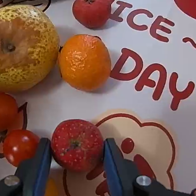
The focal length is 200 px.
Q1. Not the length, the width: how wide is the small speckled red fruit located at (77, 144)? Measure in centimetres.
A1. 3.1 cm

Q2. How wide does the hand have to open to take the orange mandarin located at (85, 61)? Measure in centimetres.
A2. 3.7 cm

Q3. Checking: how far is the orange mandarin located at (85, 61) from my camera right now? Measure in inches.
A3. 5.0 in

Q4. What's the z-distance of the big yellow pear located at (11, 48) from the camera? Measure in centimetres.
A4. 12.2 cm

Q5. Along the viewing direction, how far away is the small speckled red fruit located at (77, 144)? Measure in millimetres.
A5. 106 mm

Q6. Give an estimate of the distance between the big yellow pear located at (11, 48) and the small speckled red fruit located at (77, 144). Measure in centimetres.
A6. 7.4 cm

